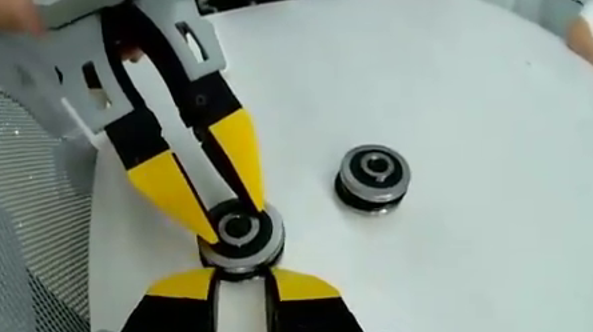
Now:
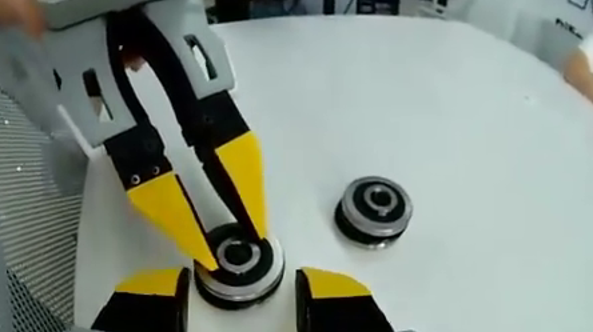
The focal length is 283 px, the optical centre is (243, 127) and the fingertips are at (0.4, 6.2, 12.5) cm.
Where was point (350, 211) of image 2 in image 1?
[348, 179]
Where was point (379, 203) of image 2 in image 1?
[377, 169]
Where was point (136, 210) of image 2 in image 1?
[137, 190]
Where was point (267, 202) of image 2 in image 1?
[263, 175]
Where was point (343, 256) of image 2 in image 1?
[344, 224]
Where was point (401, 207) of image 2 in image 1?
[398, 172]
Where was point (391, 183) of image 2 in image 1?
[388, 150]
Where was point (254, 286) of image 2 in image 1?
[255, 257]
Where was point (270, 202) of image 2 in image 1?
[265, 175]
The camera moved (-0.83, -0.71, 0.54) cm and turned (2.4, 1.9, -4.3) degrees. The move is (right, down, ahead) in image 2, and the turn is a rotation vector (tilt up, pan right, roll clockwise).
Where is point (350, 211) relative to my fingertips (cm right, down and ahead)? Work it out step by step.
In image 1: (348, 179)
Lens distortion: too large to triangulate
Estimated depth ≈ 13.5 cm
Right of the camera ≈ 5.5 cm
Down from the camera ≈ 4.3 cm
From the fingertips = (right, down, depth) − fingertips = (5.5, 4.3, 13.5) − (0.4, 6.2, 12.5) = (5.1, -1.9, 1.0) cm
Between the fingers? no
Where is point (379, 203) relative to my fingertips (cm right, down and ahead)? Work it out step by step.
In image 1: (377, 169)
Lens distortion: too large to triangulate
Estimated depth ≈ 13.5 cm
Right of the camera ≈ 7.3 cm
Down from the camera ≈ 4.0 cm
From the fingertips = (right, down, depth) − fingertips = (7.3, 4.0, 13.5) − (0.4, 6.2, 12.5) = (6.9, -2.2, 1.0) cm
Between the fingers? no
